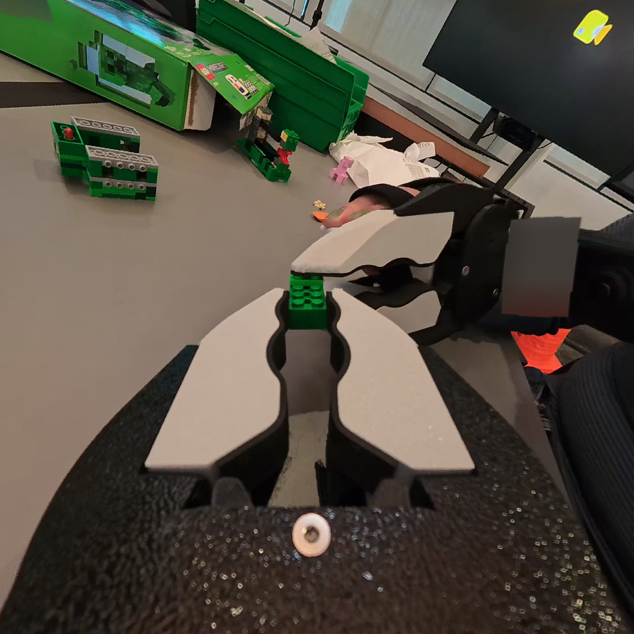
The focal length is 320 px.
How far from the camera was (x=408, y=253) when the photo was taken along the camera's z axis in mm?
164

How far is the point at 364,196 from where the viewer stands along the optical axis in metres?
0.18

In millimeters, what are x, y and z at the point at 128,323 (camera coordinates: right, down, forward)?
(-112, 4, 184)

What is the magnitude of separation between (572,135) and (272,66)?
2.73 meters

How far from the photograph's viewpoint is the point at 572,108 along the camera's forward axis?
7.241ft

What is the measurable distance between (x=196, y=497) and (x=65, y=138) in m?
0.29

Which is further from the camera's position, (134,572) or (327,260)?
(327,260)

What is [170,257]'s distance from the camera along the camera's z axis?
0.24 meters

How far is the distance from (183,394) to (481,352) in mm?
327

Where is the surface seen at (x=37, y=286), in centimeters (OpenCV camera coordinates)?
(-15.9, -1.7, 17.5)

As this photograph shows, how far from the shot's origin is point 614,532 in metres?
0.22

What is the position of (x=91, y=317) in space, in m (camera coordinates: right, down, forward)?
(-0.130, 0.000, 0.177)

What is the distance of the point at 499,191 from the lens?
2.59m

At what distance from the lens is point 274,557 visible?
0.155 feet

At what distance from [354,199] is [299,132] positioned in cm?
47.3

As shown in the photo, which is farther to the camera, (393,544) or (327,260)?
(327,260)

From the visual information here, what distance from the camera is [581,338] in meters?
1.45

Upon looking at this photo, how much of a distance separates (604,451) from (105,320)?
349 mm

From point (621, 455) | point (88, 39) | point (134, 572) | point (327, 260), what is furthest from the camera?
point (88, 39)

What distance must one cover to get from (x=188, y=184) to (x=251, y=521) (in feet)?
1.12

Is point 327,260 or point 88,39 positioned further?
point 88,39

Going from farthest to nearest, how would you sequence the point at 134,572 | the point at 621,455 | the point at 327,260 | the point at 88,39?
the point at 88,39, the point at 621,455, the point at 327,260, the point at 134,572

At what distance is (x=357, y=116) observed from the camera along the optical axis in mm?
678
